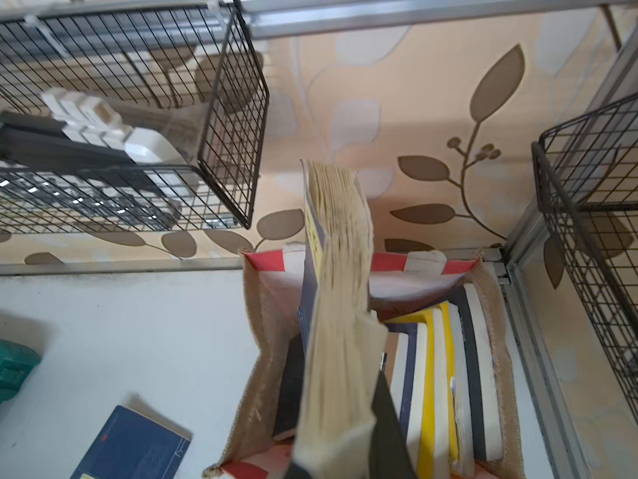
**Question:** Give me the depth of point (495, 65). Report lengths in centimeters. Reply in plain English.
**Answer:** The distance from the camera to point (495, 65) is 28.1 centimeters.

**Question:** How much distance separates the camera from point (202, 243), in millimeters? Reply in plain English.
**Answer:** The distance from the camera to point (202, 243) is 595 millimeters.

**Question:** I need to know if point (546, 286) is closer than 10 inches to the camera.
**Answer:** no

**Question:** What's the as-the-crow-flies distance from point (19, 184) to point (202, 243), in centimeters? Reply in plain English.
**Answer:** In the real scene, point (19, 184) and point (202, 243) are separated by 33.5 centimeters, point to point.

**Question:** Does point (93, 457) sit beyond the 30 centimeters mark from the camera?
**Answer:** yes

